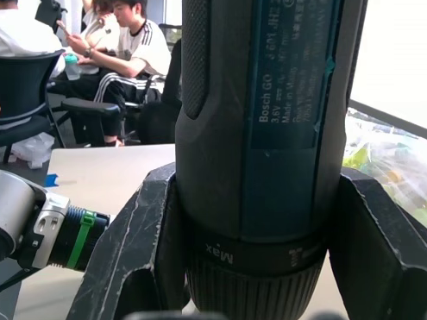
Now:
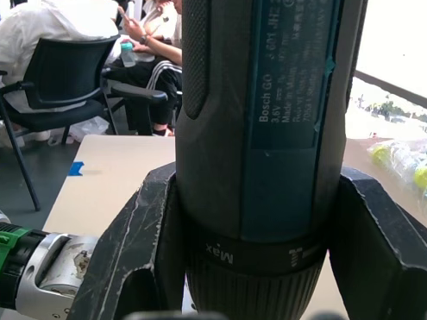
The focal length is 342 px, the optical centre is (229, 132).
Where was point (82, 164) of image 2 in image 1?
[56, 175]
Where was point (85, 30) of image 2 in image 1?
[28, 45]
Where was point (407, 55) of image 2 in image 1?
hidden
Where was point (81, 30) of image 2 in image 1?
[24, 46]
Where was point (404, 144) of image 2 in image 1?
hidden
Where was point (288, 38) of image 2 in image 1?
on the gripper
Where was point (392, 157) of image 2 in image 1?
hidden
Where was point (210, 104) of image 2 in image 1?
on the gripper
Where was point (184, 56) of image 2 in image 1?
on the gripper
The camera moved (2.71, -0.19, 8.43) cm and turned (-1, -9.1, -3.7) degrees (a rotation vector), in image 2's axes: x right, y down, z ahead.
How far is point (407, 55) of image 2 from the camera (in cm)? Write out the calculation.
In image 1: hidden, so can't triangulate
Depth by eye ≈ 107.5 cm
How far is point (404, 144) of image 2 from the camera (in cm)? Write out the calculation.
In image 1: hidden, so can't triangulate
Depth by eye ≈ 61.9 cm
